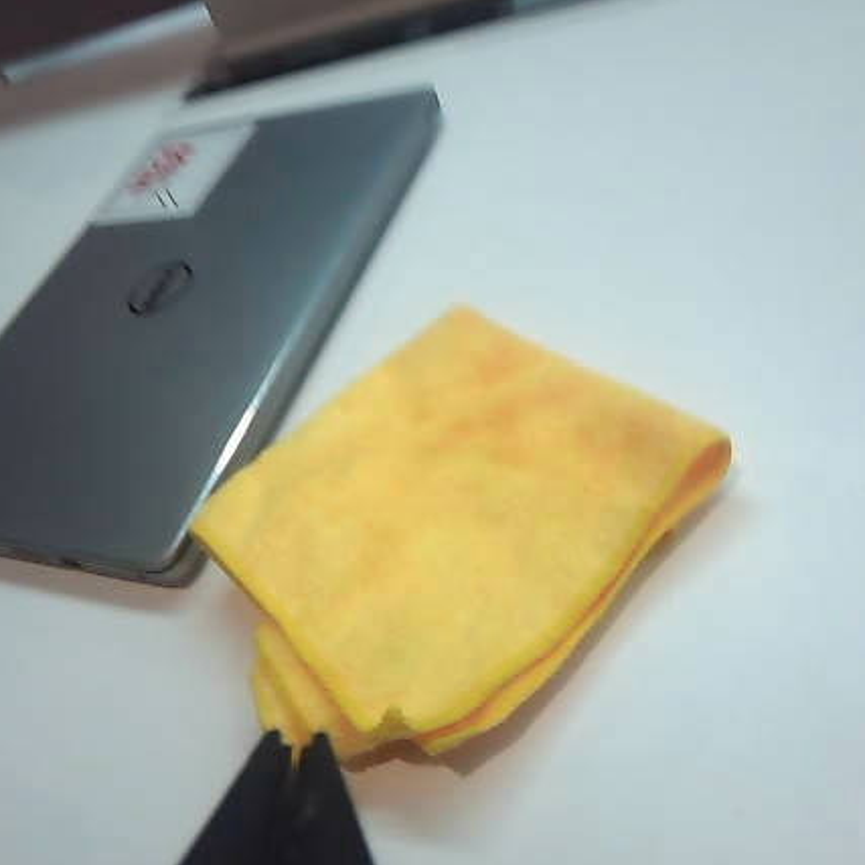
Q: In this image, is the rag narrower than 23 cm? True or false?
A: true
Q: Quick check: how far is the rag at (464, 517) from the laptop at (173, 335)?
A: Around 21.6 cm, point to point.
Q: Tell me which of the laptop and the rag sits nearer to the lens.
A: Closer: the rag
